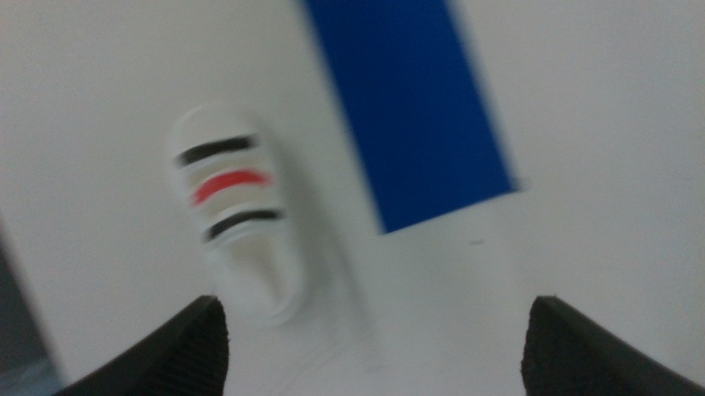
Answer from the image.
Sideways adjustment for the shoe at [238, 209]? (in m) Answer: Left: 0.060 meters.
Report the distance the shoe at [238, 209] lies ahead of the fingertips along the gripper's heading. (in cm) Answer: 12.1 centimeters.
